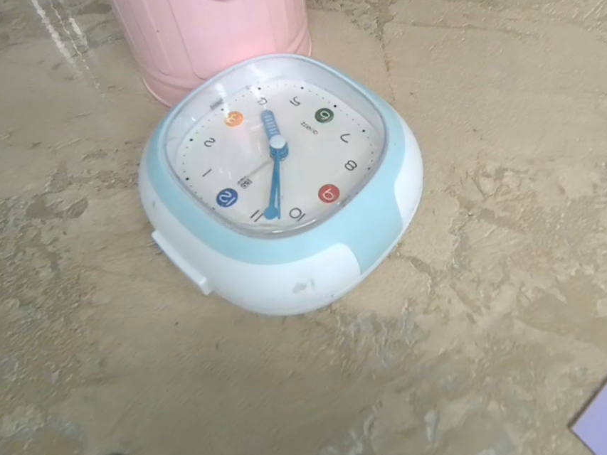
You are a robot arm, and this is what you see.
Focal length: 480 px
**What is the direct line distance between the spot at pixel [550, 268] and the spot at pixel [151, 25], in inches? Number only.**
7.4

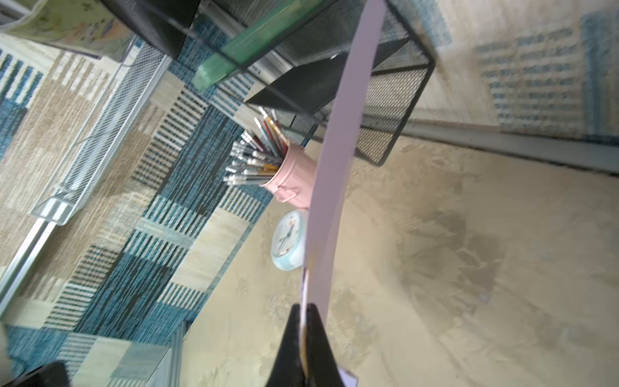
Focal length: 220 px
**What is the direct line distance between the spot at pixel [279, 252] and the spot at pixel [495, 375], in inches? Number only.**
11.8

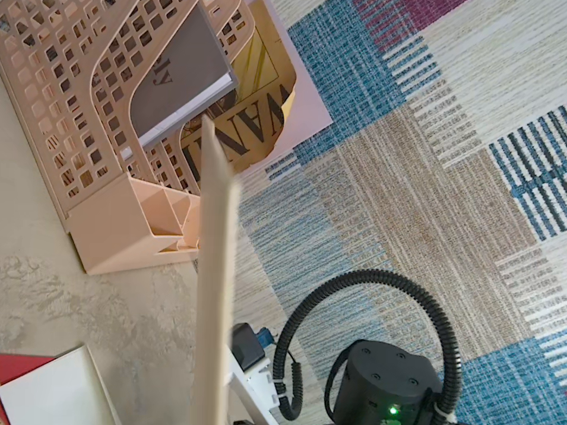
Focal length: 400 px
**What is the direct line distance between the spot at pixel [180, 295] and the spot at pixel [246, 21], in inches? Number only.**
15.7

